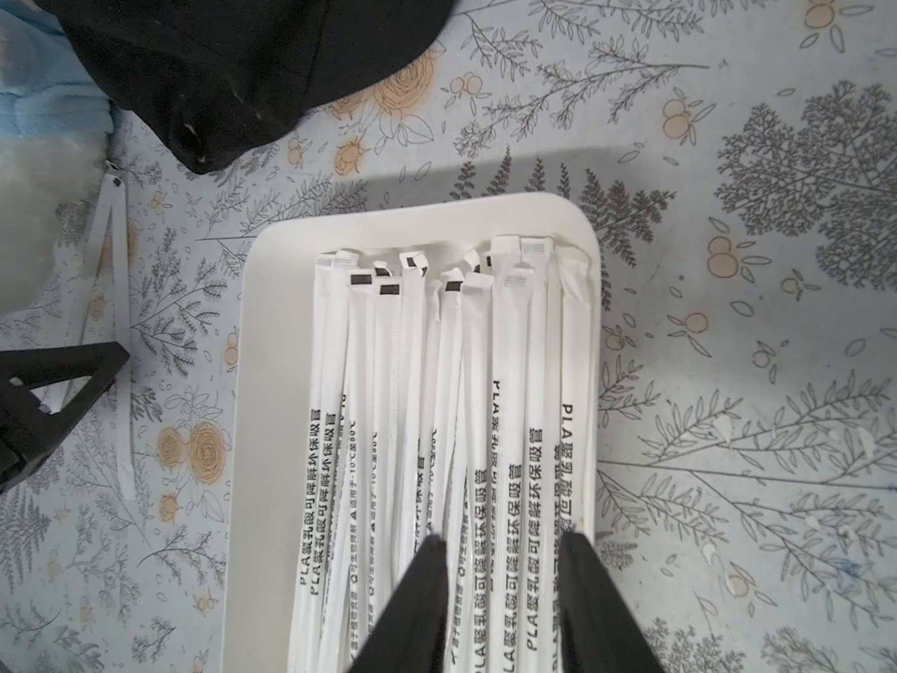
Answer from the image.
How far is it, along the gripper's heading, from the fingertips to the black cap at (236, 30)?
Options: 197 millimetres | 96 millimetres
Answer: 197 millimetres
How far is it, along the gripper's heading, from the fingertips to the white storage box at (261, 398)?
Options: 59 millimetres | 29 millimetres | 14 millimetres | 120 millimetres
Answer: 120 millimetres
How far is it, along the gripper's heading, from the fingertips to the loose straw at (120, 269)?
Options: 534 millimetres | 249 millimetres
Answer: 249 millimetres
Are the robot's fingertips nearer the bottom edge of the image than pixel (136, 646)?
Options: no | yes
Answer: no
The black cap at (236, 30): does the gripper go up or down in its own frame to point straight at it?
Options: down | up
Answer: up
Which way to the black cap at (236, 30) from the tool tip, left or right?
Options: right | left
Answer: left
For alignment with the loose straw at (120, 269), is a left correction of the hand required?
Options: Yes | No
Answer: Yes
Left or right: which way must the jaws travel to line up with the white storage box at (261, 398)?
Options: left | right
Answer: left
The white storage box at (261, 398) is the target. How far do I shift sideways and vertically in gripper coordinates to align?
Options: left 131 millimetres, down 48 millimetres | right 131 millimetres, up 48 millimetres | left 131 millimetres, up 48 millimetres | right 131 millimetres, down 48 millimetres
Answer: left 131 millimetres, down 48 millimetres
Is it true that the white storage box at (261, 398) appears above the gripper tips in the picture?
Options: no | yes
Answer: yes
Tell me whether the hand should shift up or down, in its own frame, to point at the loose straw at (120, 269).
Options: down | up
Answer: down
